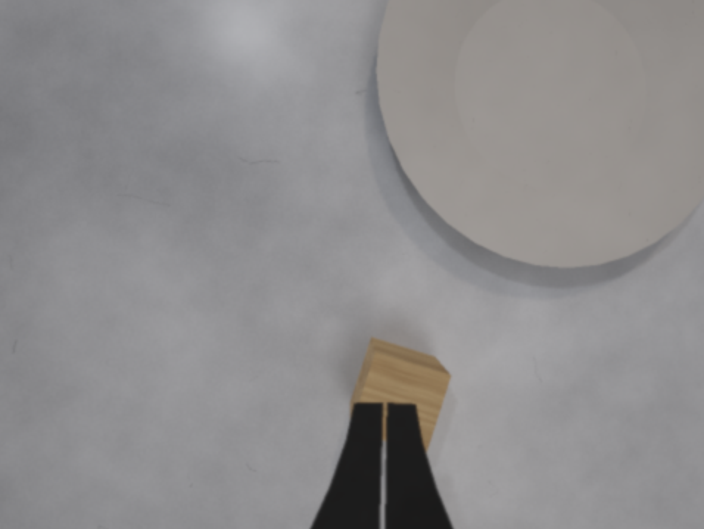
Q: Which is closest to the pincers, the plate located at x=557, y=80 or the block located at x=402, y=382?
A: the block
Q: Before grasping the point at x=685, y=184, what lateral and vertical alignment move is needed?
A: right by 13.3 centimeters, then up by 3.7 centimeters
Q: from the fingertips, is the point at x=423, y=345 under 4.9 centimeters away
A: no
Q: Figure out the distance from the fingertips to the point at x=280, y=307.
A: about 9.8 centimeters
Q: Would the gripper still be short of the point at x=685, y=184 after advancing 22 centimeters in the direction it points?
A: no
